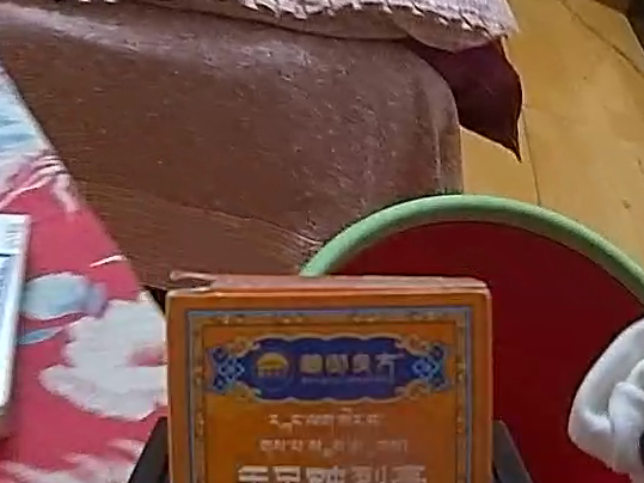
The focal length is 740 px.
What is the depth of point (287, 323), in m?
0.094
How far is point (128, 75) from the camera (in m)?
0.625
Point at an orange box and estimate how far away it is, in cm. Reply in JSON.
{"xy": [332, 410], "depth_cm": 9.3}
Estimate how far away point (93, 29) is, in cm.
60.8
